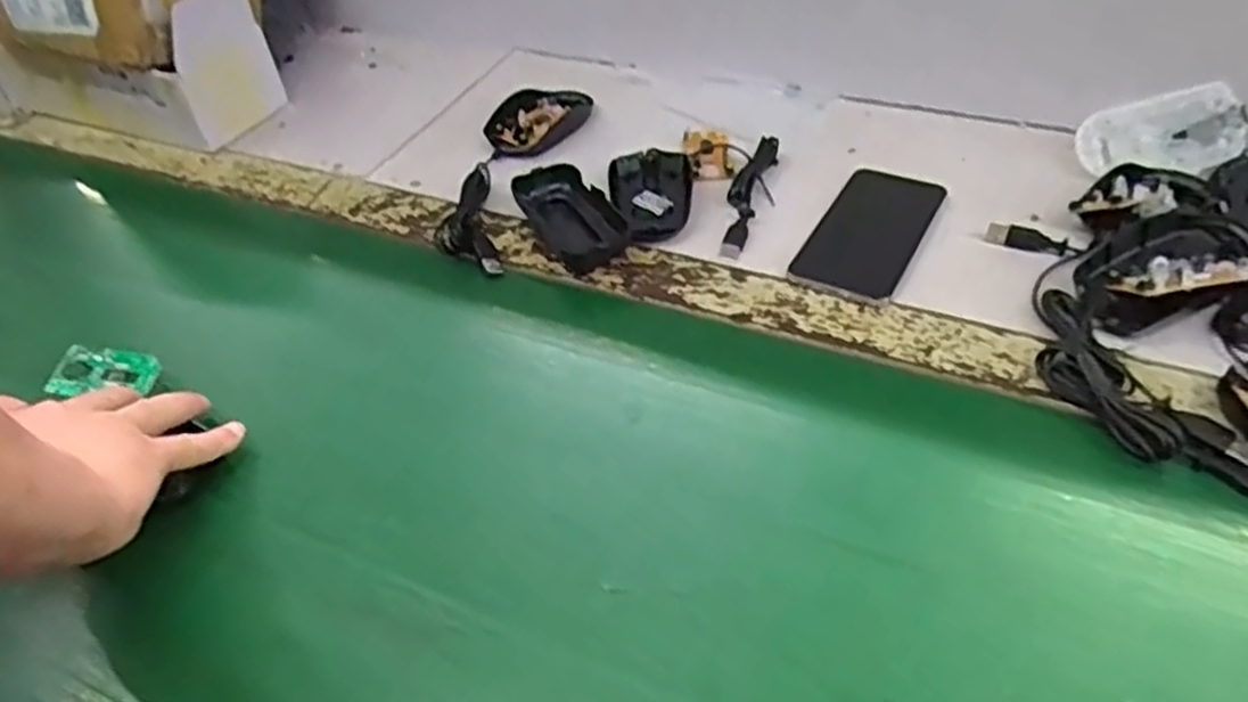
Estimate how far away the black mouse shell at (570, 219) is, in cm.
59.0
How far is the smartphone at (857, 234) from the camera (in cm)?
56.5
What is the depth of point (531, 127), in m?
0.69
